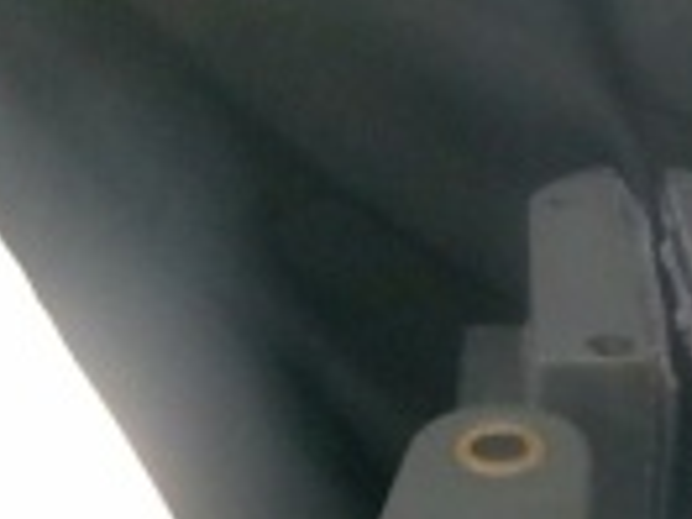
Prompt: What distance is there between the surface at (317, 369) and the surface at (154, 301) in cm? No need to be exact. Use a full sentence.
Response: A straight line from the surface at (317, 369) to the surface at (154, 301) would be 2 cm long.

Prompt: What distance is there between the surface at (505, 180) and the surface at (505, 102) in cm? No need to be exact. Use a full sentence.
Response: A straight line from the surface at (505, 180) to the surface at (505, 102) would be 1 cm long.

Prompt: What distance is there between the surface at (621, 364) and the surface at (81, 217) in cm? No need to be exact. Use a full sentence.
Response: A straight line from the surface at (621, 364) to the surface at (81, 217) would be 11 cm long.

